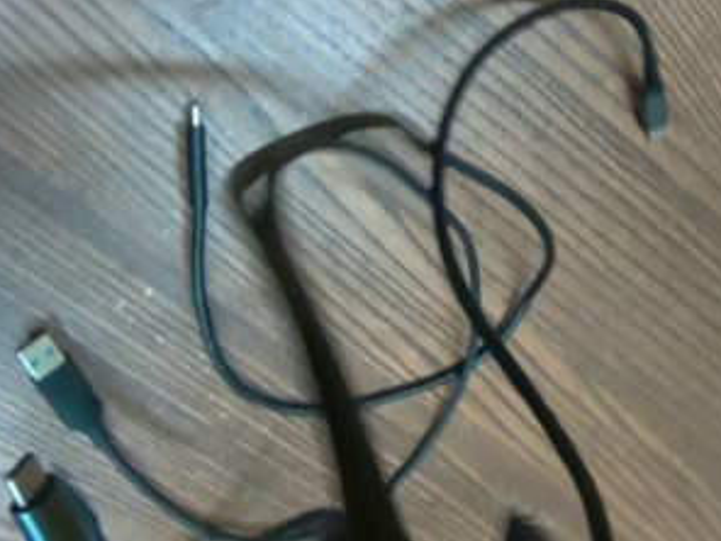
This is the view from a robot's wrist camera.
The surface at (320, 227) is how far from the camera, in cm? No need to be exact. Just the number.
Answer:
32
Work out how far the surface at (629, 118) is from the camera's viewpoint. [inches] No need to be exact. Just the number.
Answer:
14
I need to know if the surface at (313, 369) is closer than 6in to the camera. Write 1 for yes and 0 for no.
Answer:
0
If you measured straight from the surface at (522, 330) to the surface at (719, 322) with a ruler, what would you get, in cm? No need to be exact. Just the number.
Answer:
12
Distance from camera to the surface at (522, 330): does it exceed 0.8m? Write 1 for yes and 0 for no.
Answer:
0
